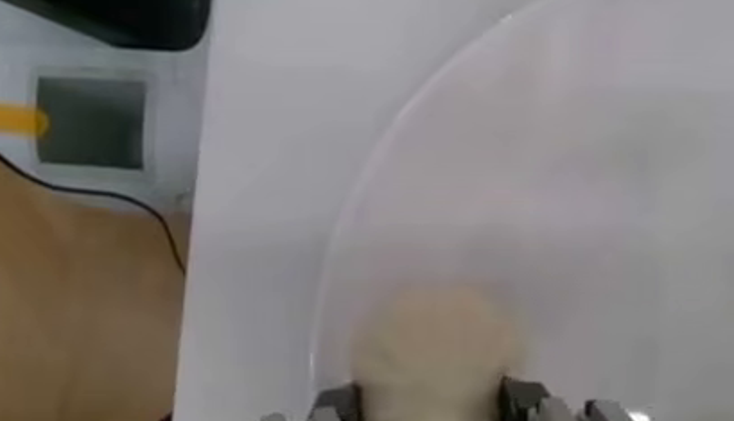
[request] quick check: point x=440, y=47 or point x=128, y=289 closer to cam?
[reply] Point x=440, y=47, by the look of it.
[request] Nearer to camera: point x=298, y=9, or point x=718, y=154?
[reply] That's point x=718, y=154.
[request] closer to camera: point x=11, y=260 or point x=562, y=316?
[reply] Point x=562, y=316 is closer to the camera.
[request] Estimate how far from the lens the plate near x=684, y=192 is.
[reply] Somewhere near 23.5 centimeters.
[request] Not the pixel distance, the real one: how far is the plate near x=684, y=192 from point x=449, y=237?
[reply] The distance is about 9.8 centimeters.
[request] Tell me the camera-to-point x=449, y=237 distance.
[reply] 24.1 centimeters from the camera.
